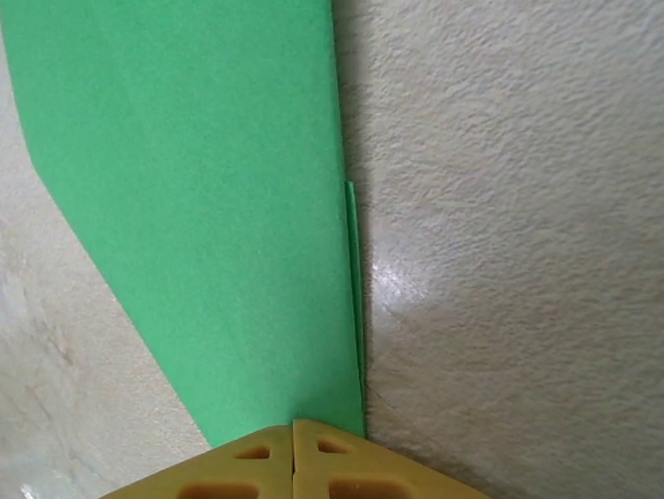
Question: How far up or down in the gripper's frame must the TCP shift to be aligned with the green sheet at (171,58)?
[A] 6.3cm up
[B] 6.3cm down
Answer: A

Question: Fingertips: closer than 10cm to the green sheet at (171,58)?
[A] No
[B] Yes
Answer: B

